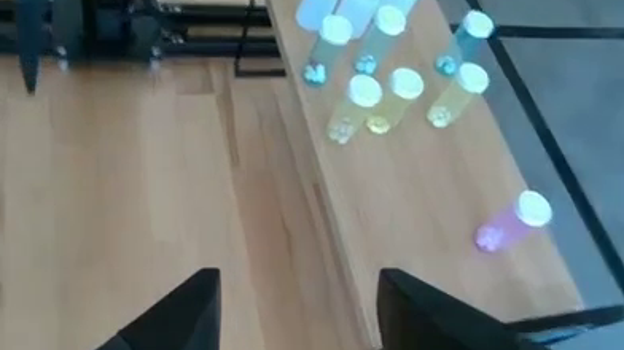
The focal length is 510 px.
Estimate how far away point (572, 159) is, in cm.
201.1
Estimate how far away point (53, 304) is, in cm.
47.5
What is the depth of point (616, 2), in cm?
265.0
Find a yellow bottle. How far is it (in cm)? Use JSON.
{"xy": [406, 81], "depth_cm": 40.9}
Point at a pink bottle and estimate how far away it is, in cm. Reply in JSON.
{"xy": [526, 217], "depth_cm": 37.5}
